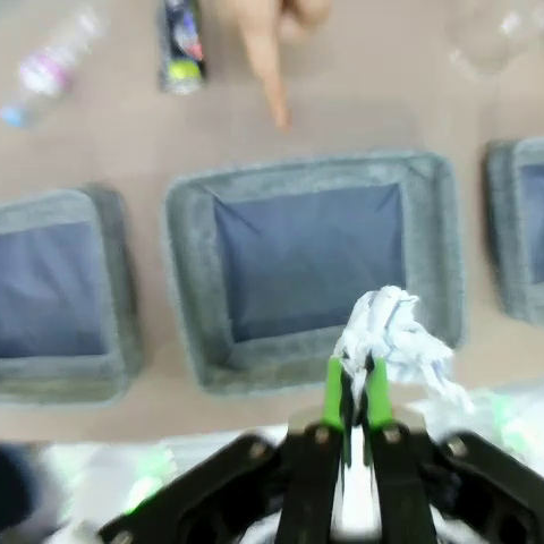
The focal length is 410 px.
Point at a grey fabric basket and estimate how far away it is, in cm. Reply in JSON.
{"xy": [405, 189], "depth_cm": 45.0}
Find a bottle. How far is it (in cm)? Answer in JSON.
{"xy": [48, 70], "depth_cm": 32.9}
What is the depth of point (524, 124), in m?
0.466
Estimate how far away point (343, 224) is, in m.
0.450
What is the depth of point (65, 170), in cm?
39.5
